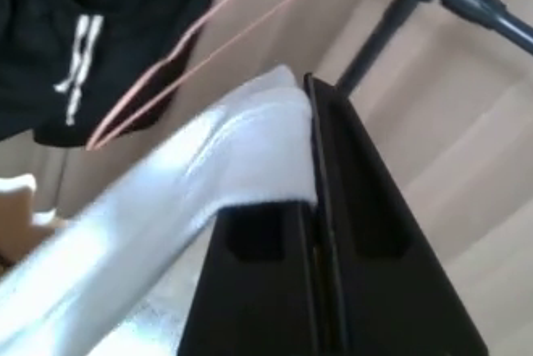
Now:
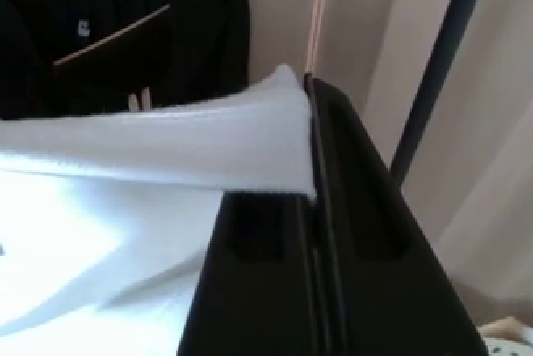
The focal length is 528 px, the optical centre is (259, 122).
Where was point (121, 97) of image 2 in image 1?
[77, 12]
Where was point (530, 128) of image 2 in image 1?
[408, 195]
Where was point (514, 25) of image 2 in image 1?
[423, 99]
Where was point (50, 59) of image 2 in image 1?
out of view
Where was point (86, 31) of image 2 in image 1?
out of view
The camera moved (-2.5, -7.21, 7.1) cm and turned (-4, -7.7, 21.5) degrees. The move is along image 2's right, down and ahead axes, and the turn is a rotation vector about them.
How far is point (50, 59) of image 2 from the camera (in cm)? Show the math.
Match in image 1: out of view, so can't triangulate
Depth by eye ≈ 56.6 cm
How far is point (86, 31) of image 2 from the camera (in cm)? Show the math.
Match in image 1: out of view, so can't triangulate
Depth by eye ≈ 59.3 cm
